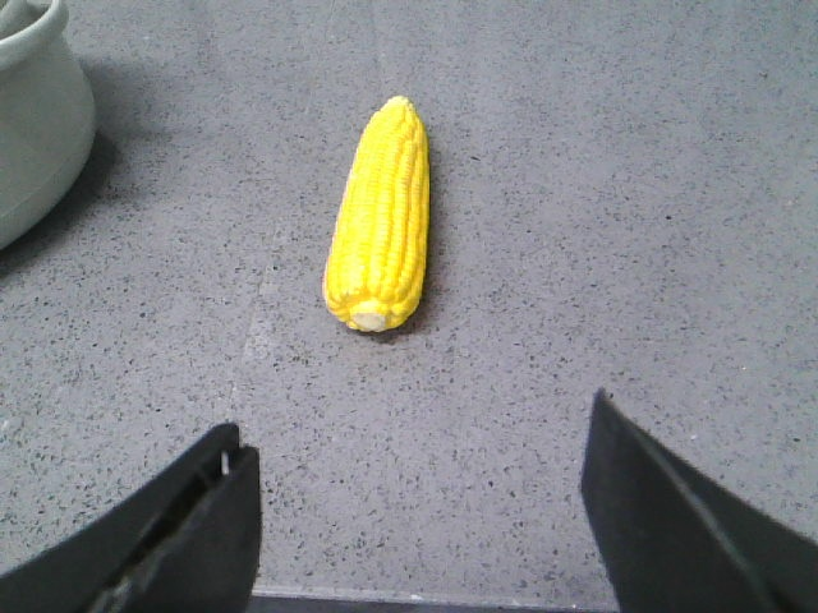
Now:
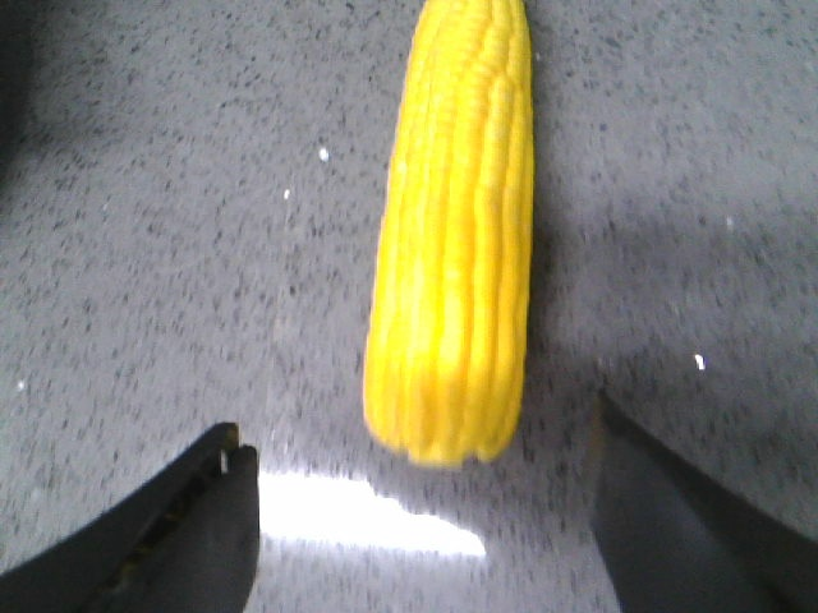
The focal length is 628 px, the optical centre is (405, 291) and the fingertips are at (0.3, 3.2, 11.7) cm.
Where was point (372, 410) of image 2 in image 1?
[330, 283]
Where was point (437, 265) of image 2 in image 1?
[373, 207]
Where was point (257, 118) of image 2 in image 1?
[262, 187]
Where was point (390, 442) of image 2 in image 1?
[341, 295]
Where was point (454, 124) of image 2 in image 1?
[384, 153]
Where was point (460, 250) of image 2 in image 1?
[387, 200]
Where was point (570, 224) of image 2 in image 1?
[454, 233]
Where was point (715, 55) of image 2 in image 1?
[530, 163]
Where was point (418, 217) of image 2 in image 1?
[363, 189]
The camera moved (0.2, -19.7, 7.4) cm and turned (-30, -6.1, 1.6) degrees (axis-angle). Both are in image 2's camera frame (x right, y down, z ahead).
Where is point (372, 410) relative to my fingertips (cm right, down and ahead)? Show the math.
Same point in image 1: (330, 283)
Lens distortion: small
Corrected for the turn = (330, 283) rotated by (30, 6.1, -1.6) degrees = (387, -79)
Parallax in y = -79 - 410 = -489 px
Pixels from centre = -79 - 291 = -370 px
Depth = (focal length × move down - pixels from centre × move ahead) / parallax = (628 × (-19.7) - (-370) × 7.4) / (-489) = (-12371.6 - (-2738)) / (-489) = -9633.6 / (-489) = 19.7 cm
Right of the camera = (x - centre x) × depth / focal length = (372 - 405) × 19.7 / 628 = -1.0 cm
Down from the camera = (y - centre y) × depth / focal length = (410 - 291) × 19.7 / 628 = 3.7 cm
From the fingertips = (right, down, depth) - fingertips = (-1.0, 3.7, 19.7) - (0.3, 3.2, 11.7) = (-1.3, 0.5, 8.0) cm
If I closed now, would that point be between the fingertips? no
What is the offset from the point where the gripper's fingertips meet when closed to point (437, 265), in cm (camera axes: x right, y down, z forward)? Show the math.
Same point in image 1: (373, 207)
Lens distortion: small
Corrected for the turn = (373, 207) rotated by (30, 6.1, -1.6) degrees = (434, -193)
Parallax in y = -193 - 265 = -458 px
Pixels from centre = -193 - 291 = -484 px
Depth = (focal length × move down - pixels from centre × move ahead) / parallax = (628 × (-19.7) - (-484) × 7.4) / (-458) = (-12371.6 - (-3581.6)) / (-458) = -8790 / (-458) = 19.2 cm
Right of the camera = (x - centre x) × depth / focal length = (437 - 405) × 19.2 / 628 = 1.0 cm
Down from the camera = (y - centre y) × depth / focal length = (265 - 291) × 19.2 / 628 = -0.8 cm
From the fingertips = (right, down, depth) - fingertips = (1.0, -0.8, 19.2) - (0.3, 3.2, 11.7) = (0.7, -4.0, 7.5) cm
If I closed now, would that point be between the fingertips? no
